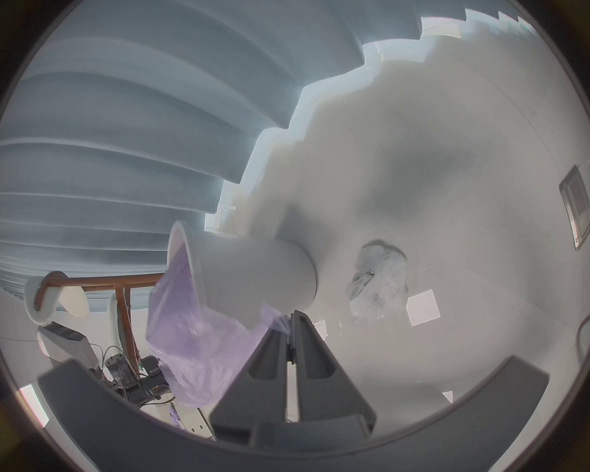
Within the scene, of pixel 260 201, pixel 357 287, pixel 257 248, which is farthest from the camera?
pixel 260 201

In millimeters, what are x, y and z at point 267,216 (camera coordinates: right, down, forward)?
(-72, -50, 422)

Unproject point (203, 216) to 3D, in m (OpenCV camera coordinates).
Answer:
(-0.403, -0.083, 0.647)

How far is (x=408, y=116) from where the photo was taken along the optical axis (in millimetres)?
194

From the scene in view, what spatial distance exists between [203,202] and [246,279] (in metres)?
0.45

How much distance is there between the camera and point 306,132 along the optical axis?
35.5 cm

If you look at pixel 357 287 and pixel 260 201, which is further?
pixel 260 201

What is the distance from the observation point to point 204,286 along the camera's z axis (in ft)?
0.46

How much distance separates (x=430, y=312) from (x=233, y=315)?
0.27 meters

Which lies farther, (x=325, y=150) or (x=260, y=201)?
(x=260, y=201)

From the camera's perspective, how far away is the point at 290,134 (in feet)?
1.27

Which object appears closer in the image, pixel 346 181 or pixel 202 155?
pixel 346 181

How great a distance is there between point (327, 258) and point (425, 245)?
6.94 inches

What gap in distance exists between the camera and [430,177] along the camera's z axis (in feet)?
0.60

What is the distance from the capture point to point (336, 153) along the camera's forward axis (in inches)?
11.76

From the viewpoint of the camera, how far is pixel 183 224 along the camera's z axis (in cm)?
17.9

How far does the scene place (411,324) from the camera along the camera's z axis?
0.20m

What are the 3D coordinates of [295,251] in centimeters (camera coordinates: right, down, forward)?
(0.2, 3.2, 31.7)

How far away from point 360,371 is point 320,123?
1.772 feet

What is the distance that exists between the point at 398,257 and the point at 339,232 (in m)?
0.12

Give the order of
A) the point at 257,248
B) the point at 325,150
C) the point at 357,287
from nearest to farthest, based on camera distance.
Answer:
1. the point at 357,287
2. the point at 257,248
3. the point at 325,150

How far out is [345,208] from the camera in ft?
0.94

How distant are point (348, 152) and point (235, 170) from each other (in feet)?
1.06
